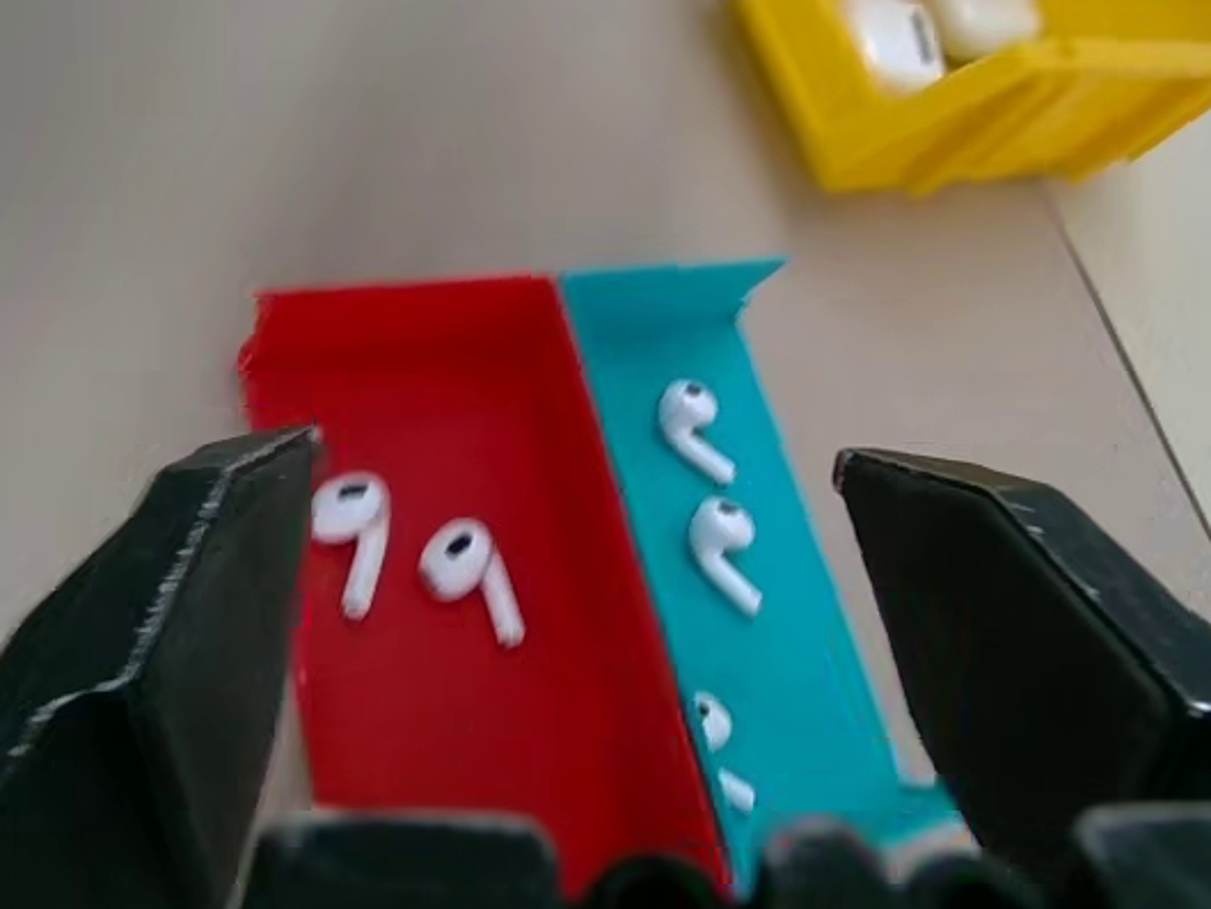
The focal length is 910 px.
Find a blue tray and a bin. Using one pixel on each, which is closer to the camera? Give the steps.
Blue tray: at (806, 694), depth ≈ 23.8 cm
Bin: at (990, 113), depth ≈ 27.7 cm
Comparison: 23.8 < 27.7
Closer to the camera: blue tray
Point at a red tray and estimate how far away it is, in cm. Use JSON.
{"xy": [351, 523], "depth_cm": 20.5}
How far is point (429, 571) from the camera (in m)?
0.212
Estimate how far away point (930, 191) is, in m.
0.311
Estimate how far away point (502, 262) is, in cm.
26.1
